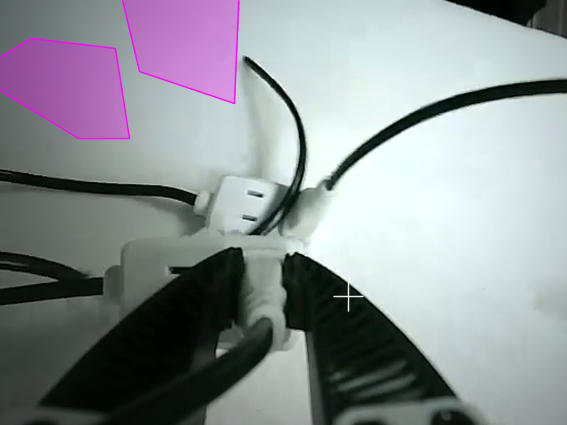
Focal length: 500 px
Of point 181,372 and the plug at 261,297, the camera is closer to point 181,372.
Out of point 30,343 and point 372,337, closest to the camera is point 372,337.
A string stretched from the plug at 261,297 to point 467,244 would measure 6.2 inches.
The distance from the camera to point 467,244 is 9.8 inches.
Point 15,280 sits 8.7 inches from the camera.
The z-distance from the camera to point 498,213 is 10.1 inches.
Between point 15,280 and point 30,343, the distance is 1.1 inches.
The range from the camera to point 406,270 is 9.5 inches.
